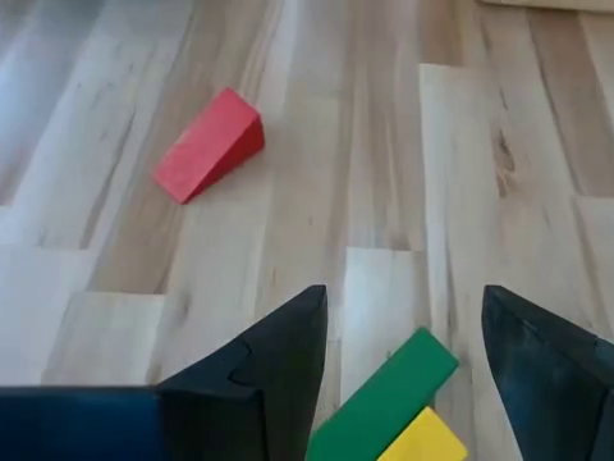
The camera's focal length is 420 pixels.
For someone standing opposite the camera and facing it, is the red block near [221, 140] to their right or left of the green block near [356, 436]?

right

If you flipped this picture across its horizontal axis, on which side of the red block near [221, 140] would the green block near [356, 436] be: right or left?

right

